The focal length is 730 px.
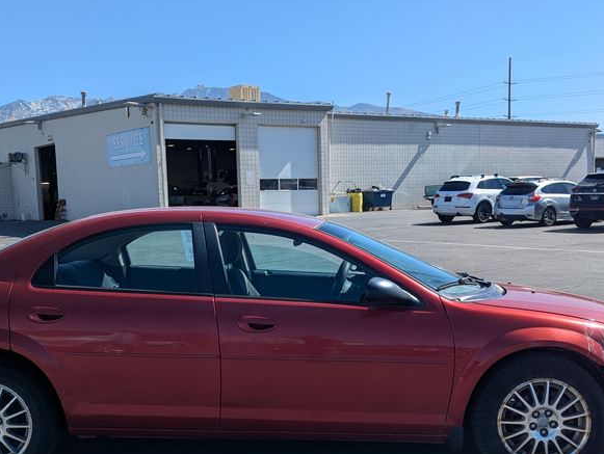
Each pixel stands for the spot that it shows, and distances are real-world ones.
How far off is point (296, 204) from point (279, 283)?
30411 mm

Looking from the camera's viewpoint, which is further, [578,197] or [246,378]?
[578,197]

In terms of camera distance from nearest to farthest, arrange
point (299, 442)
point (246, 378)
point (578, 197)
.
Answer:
point (246, 378) < point (299, 442) < point (578, 197)

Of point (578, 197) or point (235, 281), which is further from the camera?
point (578, 197)

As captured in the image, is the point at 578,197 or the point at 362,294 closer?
the point at 362,294

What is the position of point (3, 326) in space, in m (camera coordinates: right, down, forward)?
(-1.71, 0.57, 4.09)

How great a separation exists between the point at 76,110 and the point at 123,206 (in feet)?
19.1

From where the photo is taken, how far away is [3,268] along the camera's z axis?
14.1 ft

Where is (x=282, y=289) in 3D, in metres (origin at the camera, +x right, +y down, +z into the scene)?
(-0.12, 0.37, 4.34)

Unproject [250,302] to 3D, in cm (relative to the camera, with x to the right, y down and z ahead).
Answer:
(-30, 43, 416)

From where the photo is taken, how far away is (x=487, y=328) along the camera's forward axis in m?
4.17

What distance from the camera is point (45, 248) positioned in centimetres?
435

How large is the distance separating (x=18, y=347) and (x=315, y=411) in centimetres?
174

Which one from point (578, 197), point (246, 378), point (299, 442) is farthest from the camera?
point (578, 197)

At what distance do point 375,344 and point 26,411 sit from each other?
80.3 inches

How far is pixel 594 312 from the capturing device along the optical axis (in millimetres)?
4542

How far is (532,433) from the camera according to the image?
4.20 metres

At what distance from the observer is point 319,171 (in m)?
35.4

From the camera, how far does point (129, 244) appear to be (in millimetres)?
4457

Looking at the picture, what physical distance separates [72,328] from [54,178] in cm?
3770

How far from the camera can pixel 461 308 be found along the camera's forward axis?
4.22 m

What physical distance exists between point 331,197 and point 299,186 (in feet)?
7.36

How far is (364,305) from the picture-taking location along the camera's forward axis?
4160mm
